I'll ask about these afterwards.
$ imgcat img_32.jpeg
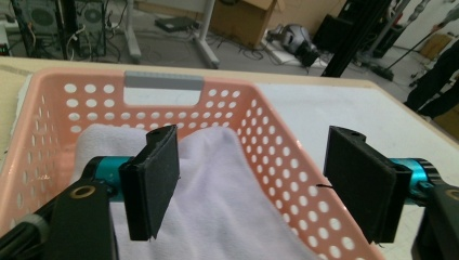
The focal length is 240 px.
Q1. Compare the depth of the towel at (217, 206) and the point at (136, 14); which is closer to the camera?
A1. towel at (217, 206)

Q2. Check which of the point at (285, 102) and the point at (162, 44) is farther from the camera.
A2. point at (162, 44)

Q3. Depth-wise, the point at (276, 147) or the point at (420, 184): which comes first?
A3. point at (420, 184)

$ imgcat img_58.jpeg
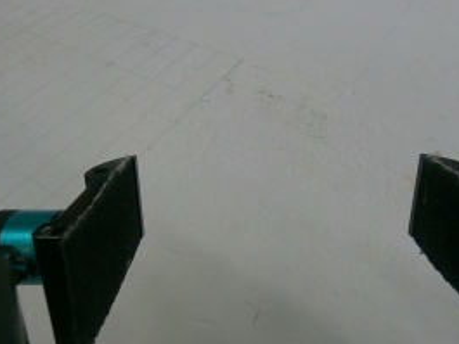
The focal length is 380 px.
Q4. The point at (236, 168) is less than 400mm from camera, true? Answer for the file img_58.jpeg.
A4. yes

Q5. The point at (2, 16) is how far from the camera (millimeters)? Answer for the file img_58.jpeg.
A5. 314

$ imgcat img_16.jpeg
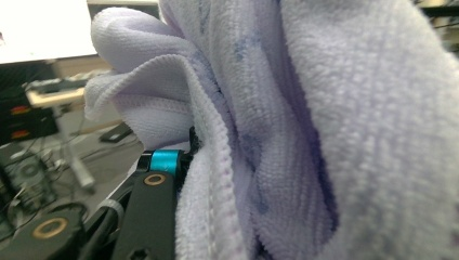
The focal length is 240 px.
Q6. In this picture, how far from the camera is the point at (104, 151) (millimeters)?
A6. 1984

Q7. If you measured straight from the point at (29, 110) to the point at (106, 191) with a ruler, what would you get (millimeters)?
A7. 1201

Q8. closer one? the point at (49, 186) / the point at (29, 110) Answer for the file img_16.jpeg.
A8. point at (49, 186)

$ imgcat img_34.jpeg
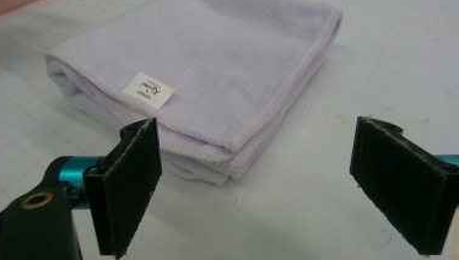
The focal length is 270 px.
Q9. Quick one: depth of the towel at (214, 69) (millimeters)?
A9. 191

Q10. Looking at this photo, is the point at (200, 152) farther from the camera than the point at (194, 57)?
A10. no

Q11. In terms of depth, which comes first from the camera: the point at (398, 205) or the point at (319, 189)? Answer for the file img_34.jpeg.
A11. point at (398, 205)

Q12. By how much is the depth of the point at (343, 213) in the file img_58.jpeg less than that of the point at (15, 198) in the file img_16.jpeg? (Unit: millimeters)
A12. 1072

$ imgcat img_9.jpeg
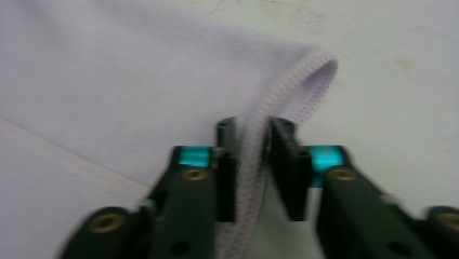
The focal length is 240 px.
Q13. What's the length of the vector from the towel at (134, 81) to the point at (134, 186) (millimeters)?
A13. 70

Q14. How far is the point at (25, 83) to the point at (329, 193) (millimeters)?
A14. 193

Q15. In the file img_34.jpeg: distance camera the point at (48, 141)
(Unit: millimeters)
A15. 200

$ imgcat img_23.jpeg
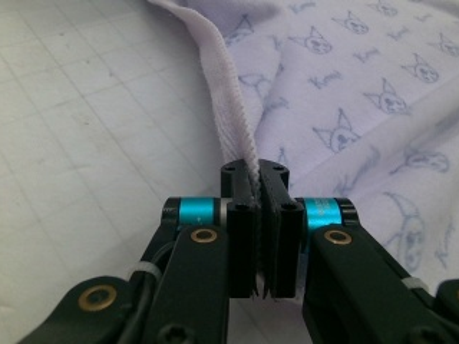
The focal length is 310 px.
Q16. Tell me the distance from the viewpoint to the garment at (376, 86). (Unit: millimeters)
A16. 190

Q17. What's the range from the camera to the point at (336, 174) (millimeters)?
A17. 134

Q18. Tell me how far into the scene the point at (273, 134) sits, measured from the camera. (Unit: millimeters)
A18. 142

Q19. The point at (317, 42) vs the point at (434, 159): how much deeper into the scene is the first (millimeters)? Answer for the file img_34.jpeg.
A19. 137

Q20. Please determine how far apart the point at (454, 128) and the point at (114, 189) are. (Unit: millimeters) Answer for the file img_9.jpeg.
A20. 162

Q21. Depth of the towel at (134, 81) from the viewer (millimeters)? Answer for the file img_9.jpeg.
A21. 145

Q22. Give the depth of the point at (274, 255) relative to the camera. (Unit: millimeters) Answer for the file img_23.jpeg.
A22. 78

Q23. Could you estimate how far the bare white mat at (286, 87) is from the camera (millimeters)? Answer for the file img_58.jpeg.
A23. 229

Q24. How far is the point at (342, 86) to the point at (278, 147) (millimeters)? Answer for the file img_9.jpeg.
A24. 67

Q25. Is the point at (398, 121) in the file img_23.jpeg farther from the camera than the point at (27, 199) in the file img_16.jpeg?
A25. no

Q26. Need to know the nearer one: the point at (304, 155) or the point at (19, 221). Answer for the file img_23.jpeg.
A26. point at (19, 221)

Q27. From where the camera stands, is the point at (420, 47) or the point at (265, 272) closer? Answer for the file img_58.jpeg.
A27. point at (265, 272)

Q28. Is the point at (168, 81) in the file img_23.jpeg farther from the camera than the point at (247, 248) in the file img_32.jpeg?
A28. no

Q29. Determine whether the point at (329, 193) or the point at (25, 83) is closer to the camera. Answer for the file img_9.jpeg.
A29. point at (329, 193)

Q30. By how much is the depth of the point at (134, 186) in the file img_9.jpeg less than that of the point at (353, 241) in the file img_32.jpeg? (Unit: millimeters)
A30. 67

